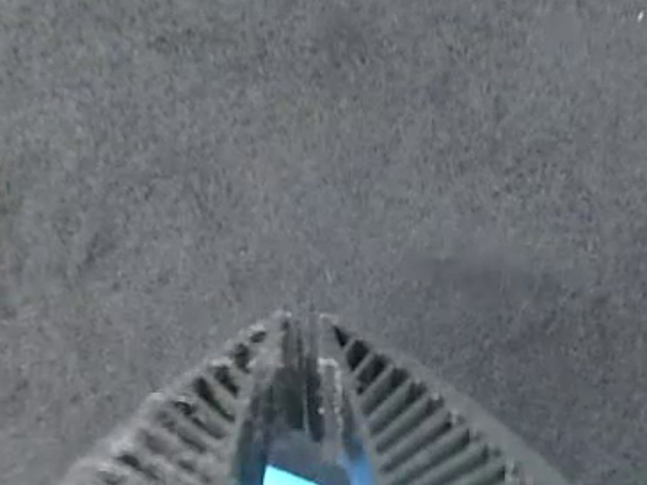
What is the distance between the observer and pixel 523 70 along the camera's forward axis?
0.535 feet

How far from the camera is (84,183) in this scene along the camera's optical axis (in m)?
0.165

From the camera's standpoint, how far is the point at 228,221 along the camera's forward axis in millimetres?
161

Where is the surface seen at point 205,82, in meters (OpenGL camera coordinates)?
(-0.024, 0.033, -0.168)

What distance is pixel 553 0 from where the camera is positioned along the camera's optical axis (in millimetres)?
166

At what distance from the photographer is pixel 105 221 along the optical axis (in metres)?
0.163

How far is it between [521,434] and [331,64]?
0.270ft

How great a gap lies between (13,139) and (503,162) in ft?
0.326

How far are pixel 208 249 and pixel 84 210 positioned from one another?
2.6cm

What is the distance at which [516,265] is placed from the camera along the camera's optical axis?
15.5 centimetres

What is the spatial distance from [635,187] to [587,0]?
0.041 metres

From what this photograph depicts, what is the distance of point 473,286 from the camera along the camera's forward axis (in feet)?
0.508

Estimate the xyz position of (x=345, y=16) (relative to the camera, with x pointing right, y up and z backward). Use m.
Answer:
(0.005, 0.047, -0.168)

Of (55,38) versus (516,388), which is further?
(55,38)

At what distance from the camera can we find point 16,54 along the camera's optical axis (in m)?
0.172

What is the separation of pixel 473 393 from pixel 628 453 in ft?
0.098

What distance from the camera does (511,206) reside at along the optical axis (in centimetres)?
15.7

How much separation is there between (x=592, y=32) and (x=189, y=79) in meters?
0.084

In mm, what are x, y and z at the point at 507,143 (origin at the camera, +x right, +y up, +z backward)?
(37, 20, -160)
